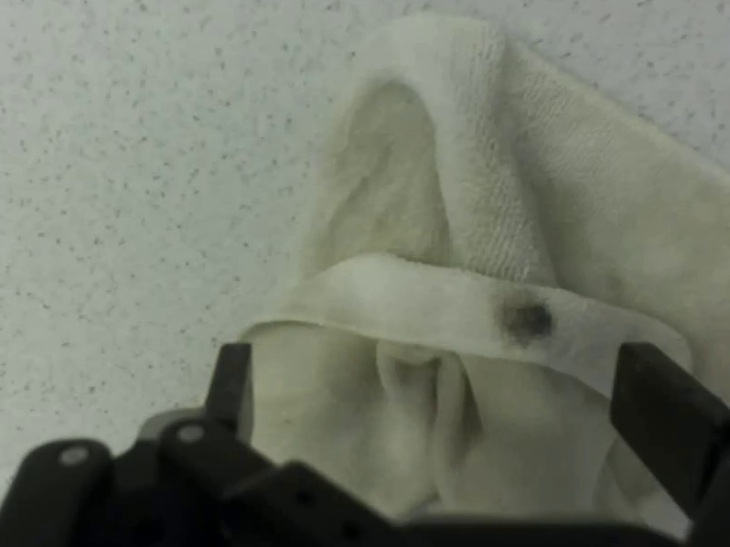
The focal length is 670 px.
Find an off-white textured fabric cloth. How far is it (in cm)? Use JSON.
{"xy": [527, 235], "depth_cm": 19.8}
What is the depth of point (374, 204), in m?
0.230
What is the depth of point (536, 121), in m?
0.215
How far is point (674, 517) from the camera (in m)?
0.252
